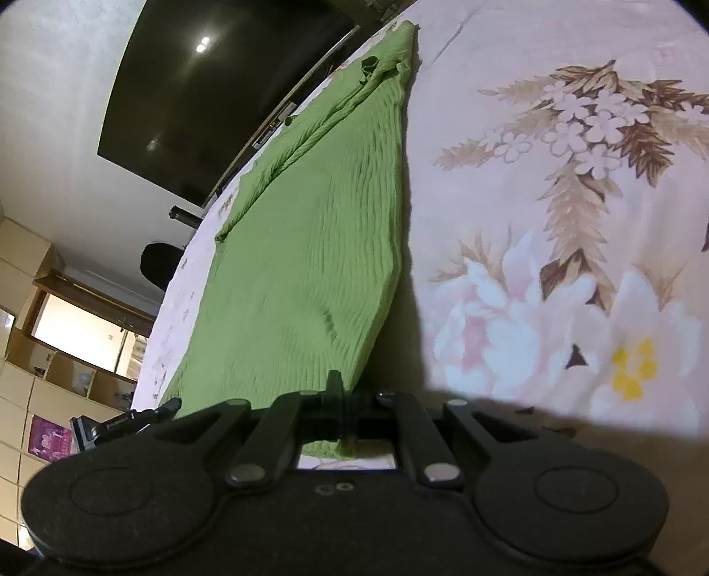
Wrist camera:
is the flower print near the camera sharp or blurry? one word sharp
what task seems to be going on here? a green piece of clothing is being folded on a flowery cloth.
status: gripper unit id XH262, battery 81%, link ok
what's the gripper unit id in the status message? XH262
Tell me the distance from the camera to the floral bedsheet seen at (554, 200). The camera is separated from the floral bedsheet seen at (554, 200) by 11.4 centimeters.
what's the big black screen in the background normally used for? watching shows and videos
